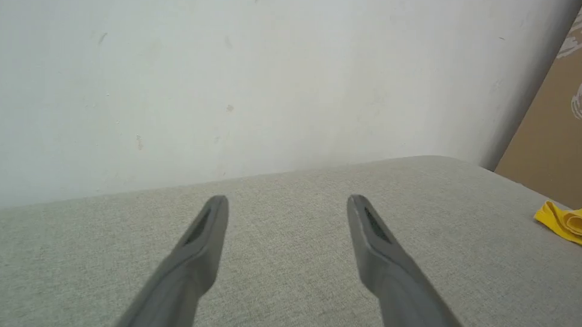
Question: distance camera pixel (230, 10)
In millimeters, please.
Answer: Approximately 373 millimeters.

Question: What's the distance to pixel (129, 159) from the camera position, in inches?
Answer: Its depth is about 16.0 inches.

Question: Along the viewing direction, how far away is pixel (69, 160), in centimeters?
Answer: Pixel (69, 160) sits about 37.0 centimeters away.

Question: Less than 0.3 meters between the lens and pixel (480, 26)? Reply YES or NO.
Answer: NO

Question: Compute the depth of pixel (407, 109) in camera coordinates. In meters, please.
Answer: It's about 0.641 meters away.

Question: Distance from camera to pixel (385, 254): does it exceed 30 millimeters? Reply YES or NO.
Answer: YES

